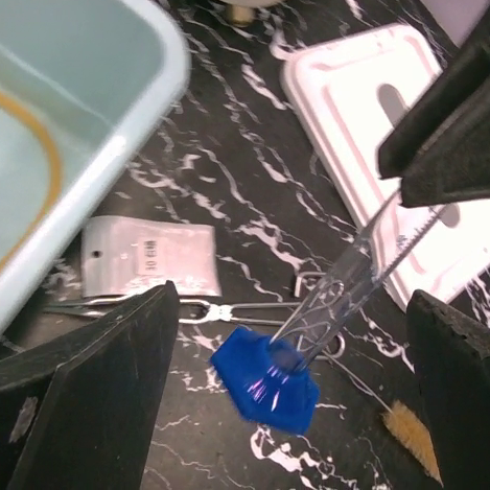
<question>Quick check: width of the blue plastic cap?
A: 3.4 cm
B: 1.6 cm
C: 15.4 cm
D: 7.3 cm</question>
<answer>A</answer>
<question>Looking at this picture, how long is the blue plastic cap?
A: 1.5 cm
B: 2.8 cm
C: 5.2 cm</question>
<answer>C</answer>
